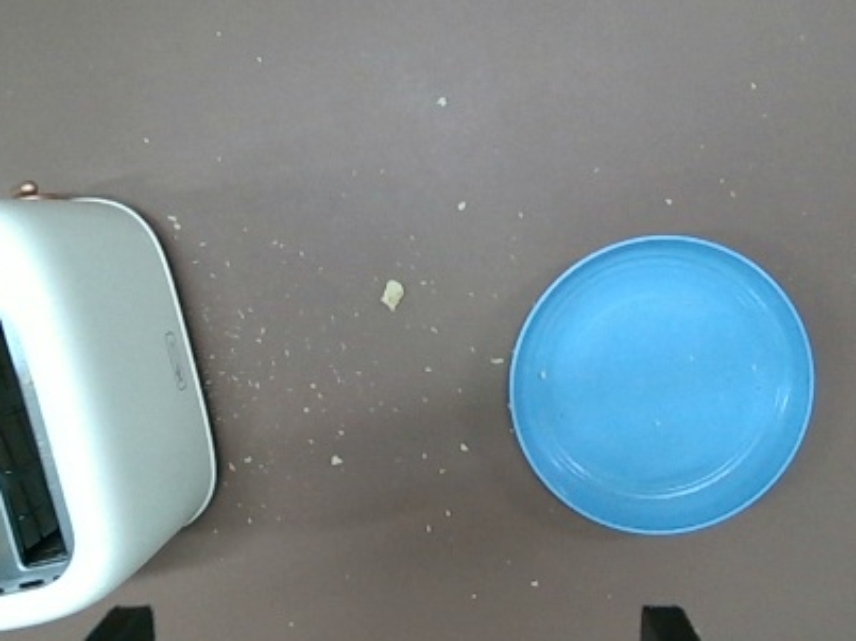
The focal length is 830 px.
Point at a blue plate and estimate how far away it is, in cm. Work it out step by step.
Position in the image: (661, 361)
Opposite edges: (510, 385), (812, 385)
Size in pixels = 812 - 510 = 302 px
Actual size: about 19.8 cm
Distance from the camera = focal length * actual size / size in pixels = 830 * 19.8 / 302 = 54.4 cm
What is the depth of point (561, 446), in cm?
55.7
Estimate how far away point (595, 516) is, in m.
0.55
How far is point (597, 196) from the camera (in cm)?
54.7
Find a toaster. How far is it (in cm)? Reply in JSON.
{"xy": [37, 302], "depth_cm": 40.4}
